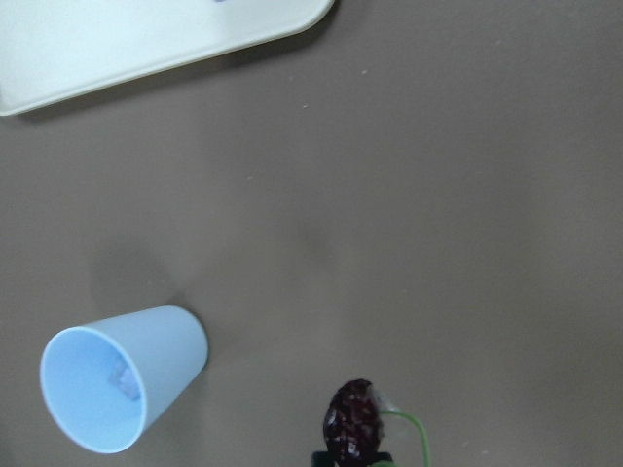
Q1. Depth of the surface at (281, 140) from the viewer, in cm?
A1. ~29.0 cm

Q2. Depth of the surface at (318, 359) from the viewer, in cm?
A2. ~30.1 cm

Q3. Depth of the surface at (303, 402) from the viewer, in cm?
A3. ~30.9 cm

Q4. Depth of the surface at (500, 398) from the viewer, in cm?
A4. ~26.6 cm

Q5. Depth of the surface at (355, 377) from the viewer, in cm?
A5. ~29.4 cm

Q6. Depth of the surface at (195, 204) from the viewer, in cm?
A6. ~31.7 cm

